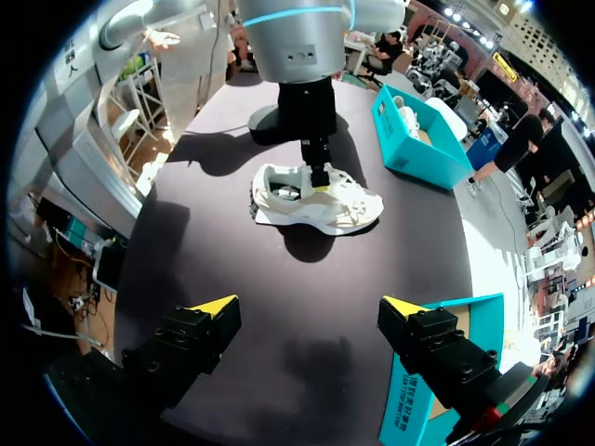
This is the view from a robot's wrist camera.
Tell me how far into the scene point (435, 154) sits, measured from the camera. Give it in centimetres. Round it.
46
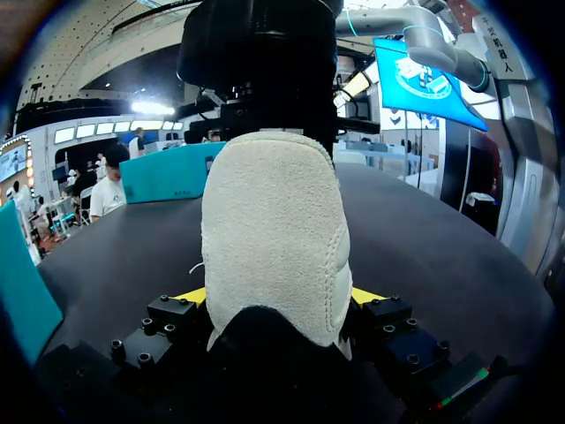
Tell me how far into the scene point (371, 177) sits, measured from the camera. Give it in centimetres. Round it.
60
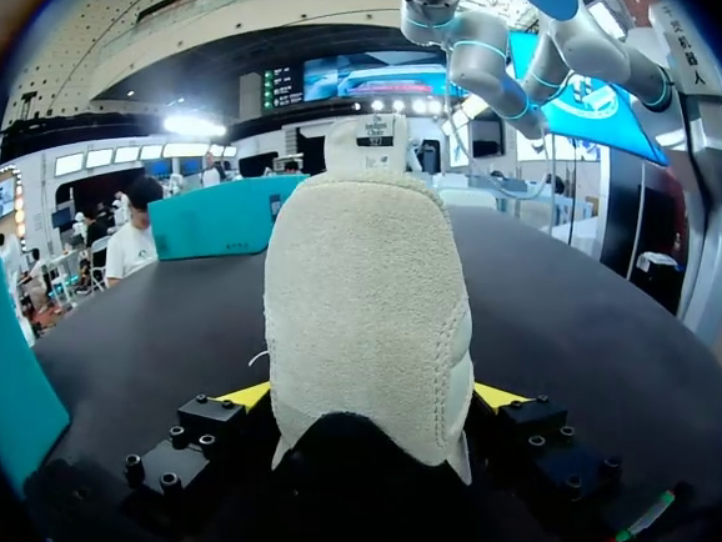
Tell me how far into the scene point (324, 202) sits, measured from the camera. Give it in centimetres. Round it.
7
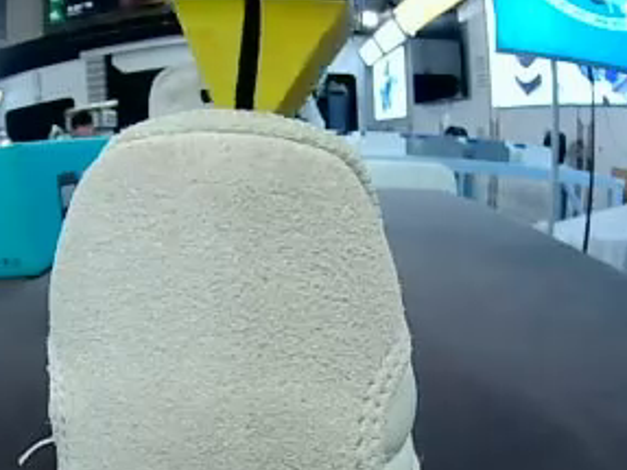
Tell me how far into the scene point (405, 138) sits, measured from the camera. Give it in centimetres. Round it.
228
